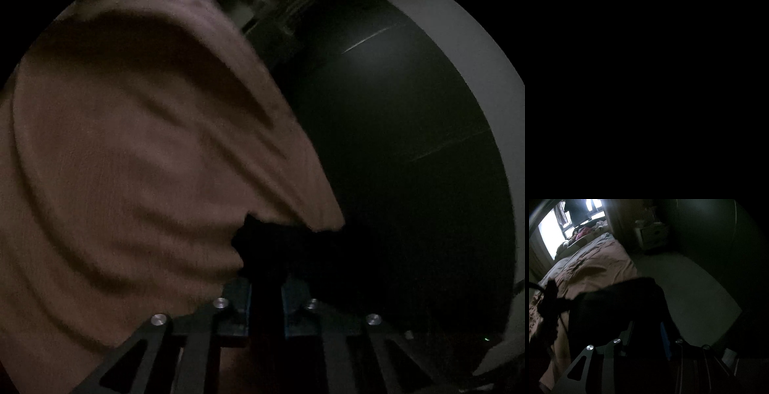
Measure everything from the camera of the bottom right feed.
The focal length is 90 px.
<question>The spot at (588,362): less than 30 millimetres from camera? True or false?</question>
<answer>False.</answer>
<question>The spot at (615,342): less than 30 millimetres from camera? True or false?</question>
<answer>False.</answer>
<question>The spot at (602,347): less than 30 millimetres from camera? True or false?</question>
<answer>False.</answer>
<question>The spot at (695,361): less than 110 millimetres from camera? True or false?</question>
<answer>True.</answer>
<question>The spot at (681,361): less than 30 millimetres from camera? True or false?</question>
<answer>False.</answer>
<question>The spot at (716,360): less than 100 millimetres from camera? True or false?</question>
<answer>True.</answer>
